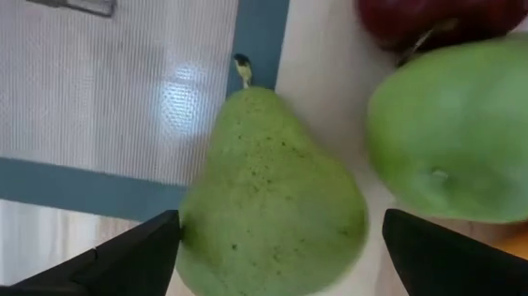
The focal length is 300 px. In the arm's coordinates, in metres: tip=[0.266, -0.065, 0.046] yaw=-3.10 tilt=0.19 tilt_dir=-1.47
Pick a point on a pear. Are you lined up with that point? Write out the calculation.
Pear: pixel (270, 211)
Spot straight below the gripper: (281, 224)
Error right in the image ≈ -0.005 m
Error up in the image ≈ 0.009 m
Image right, in the arm's axes = (cos(yaw), sin(yaw)) = (cos(-3.10), sin(-3.10)) = (-0.999, -0.042)
Image up, in the arm's axes = (-sin(yaw), cos(yaw)) = (0.042, -0.999)
Move = error right * image right + error up * image up = -0.005 * (-0.999, -0.042) + 0.009 * (0.042, -0.999) = (0.005, -0.009) m
Goal = tip + move = (0.266, -0.065) + (0.005, -0.009) = (0.271, -0.074) m
Distance to move = sqrt(0.005^2 + (-0.009)^2) = 0.010 m
Lined up (within 0.02 m)? 0.010 < 0.02, so yes
